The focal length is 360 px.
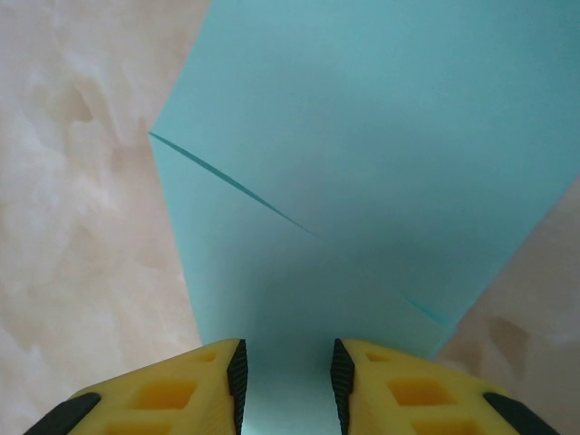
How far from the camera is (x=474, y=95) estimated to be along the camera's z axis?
0.257 ft

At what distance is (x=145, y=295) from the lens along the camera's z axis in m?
0.11

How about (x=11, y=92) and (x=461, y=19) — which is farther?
(x=11, y=92)

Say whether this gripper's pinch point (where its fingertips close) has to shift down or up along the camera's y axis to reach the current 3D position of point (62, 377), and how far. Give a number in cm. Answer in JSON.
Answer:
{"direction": "down", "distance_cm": 1.8}

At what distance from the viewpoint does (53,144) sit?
0.11 meters

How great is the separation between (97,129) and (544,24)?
0.12 m

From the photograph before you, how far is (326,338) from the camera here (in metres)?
0.09

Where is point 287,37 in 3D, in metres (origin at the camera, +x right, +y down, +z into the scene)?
(-0.001, -0.046, 0.088)

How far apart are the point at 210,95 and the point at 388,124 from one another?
4.7 cm

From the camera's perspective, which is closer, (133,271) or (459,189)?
(459,189)

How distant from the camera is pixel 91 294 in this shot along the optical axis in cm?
11.3

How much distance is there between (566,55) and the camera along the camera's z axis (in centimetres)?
7.3

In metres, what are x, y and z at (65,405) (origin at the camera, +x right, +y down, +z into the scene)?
(-0.039, 0.032, 0.062)

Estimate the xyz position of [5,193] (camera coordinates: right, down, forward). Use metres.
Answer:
(-0.095, -0.009, 0.118)

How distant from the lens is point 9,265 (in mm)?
121

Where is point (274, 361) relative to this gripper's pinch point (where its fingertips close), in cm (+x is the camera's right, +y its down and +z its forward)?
(-0.5, 0.3, 0.5)

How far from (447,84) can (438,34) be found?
1.1cm

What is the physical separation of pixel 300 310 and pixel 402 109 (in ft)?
0.18

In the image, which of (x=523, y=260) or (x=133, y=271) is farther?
(x=133, y=271)

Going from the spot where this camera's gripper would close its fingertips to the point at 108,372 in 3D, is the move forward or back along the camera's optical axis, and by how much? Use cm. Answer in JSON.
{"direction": "forward", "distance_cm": 2.1}

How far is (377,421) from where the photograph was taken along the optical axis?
0.06 meters

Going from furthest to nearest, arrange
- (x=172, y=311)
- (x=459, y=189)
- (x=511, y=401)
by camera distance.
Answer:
(x=172, y=311), (x=459, y=189), (x=511, y=401)

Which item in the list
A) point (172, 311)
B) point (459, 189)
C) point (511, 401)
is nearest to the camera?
point (511, 401)

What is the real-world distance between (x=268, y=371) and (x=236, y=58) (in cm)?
8.5

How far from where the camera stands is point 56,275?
11.6 cm

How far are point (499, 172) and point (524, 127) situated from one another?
0.01 m

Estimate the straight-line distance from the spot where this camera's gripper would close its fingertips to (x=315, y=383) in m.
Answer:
0.01
